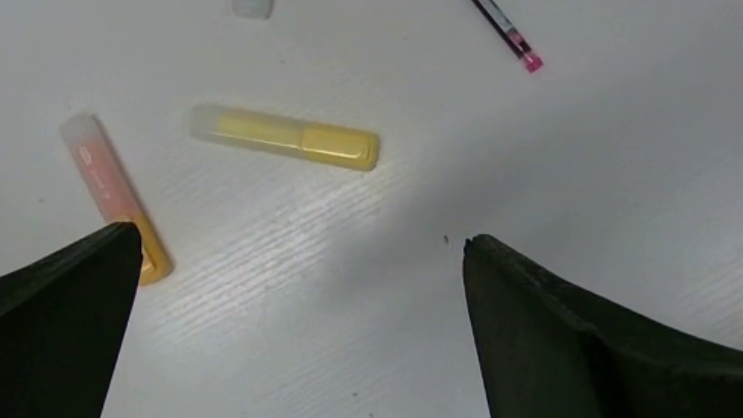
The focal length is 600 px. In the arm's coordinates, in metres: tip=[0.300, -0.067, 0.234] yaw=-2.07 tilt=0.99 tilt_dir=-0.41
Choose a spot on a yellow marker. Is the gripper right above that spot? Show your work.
Yellow marker: at (259, 131)
Going straight down, the gripper lands at: (360, 237)
Error right in the image ~ -0.061 m
Error up in the image ~ 0.064 m
Image right, in the arm's axes = (cos(yaw), sin(yaw)) = (cos(-2.07), sin(-2.07)) = (-0.479, -0.878)
Image up, in the arm's axes = (-sin(yaw), cos(yaw)) = (0.878, -0.479)
Move = error right * image right + error up * image up = -0.061 * (-0.479, -0.878) + 0.064 * (0.878, -0.479) = (0.085, 0.023) m
New position = tip + move = (0.300, -0.067) + (0.085, 0.023) = (0.385, -0.044) m
Distance to move = sqrt(0.085**2 + 0.023**2) = 0.088 m
Lined up (within 0.02 m)? 0.088 >= 0.02, so no
